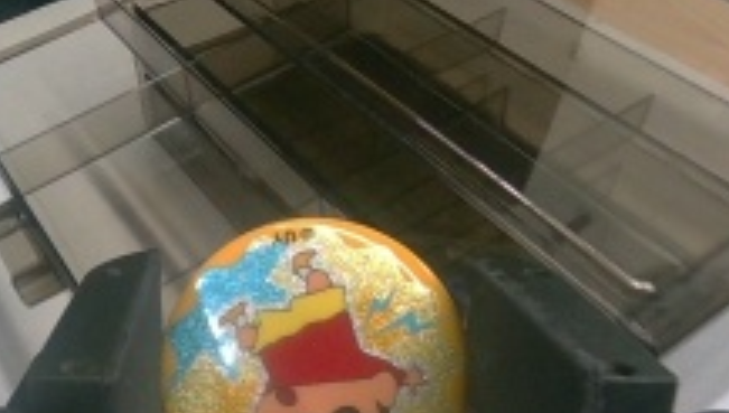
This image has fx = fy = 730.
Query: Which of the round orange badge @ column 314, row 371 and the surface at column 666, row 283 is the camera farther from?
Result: surface at column 666, row 283
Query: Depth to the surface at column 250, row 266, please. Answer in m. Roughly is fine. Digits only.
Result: 0.09
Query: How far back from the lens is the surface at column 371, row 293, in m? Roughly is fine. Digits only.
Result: 0.09
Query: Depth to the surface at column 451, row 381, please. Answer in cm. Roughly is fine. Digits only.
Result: 9
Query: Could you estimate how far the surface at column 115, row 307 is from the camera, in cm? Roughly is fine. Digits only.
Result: 8
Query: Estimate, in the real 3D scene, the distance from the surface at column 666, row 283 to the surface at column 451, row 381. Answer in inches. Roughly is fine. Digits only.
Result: 3
